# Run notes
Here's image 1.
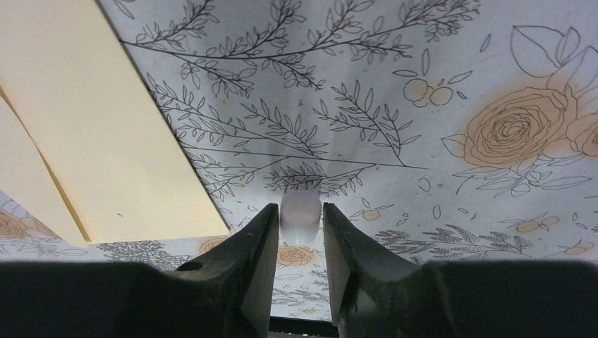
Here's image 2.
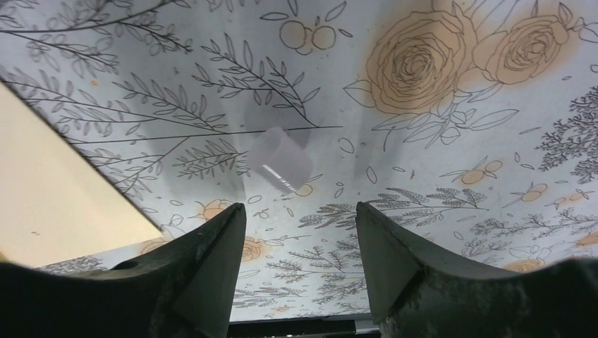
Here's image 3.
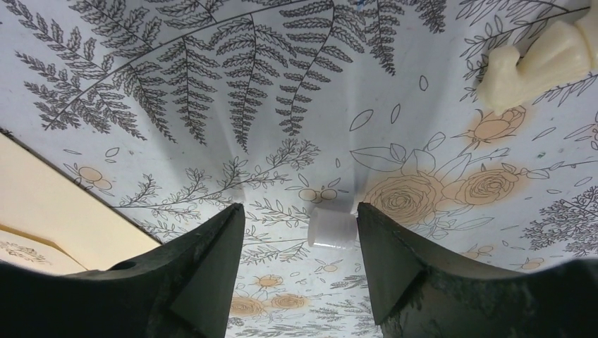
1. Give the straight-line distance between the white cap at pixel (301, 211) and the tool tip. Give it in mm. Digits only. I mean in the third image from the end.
6
